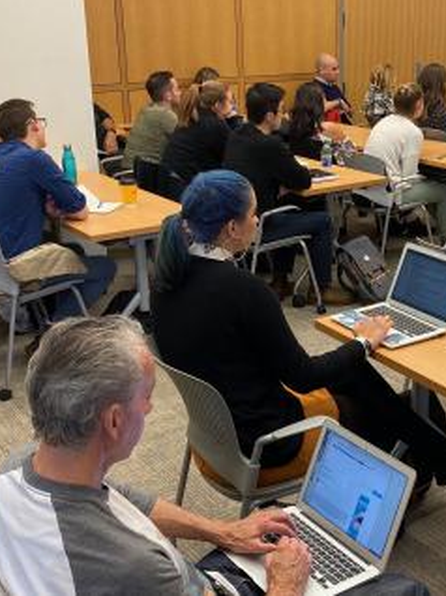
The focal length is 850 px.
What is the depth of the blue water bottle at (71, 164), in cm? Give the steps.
Edges: (68, 144), (74, 184)
Physical span ≈ 23.2 cm
Span in the image = √((74 - 68)² + (184 - 144)²) = 40 px
Depth = focal length · physical span / span in the image = 850 · 23.2 / 40 = 493.0 cm
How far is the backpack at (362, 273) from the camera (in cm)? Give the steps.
Edges: (363, 235), (363, 303)
Physical span ≈ 35.4 cm
Span in the image = 303 - 235 = 68 px
Depth = focal length · physical span / span in the image = 850 · 35.4 / 68 = 442.5 cm
